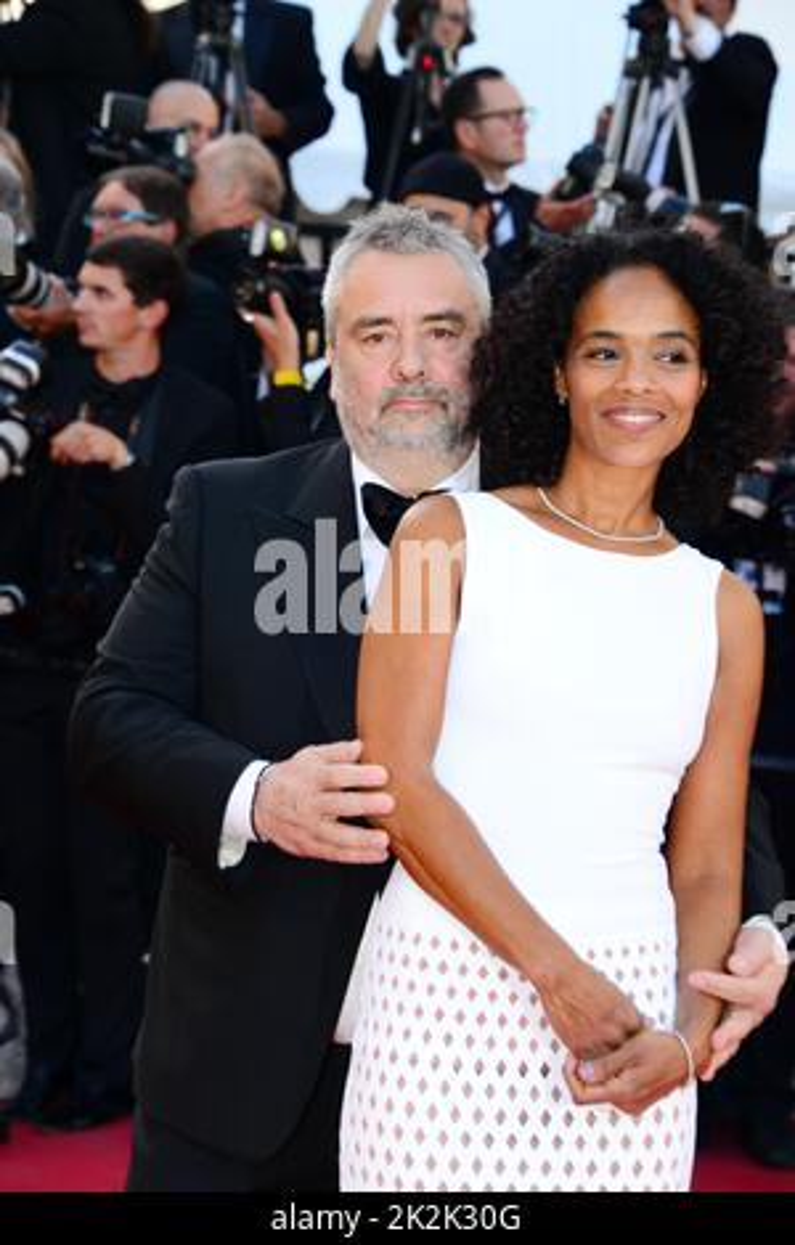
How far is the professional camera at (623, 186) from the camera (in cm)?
528.5
